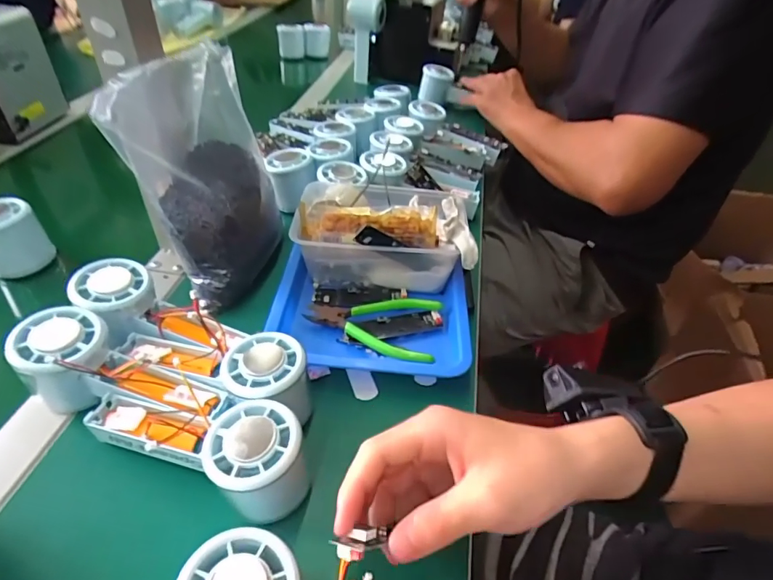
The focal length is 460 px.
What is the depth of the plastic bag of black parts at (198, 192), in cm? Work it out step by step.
Edge pixels: (120, 73), (246, 291)
Actual span ≈ 22.9 cm
Span in pixels = √((246 − 120)² + (291 − 73)²) = 252 px
Depth = focal length × actual span ÷ span in pixels = 460 × 22.9 ÷ 252 = 41.8 cm
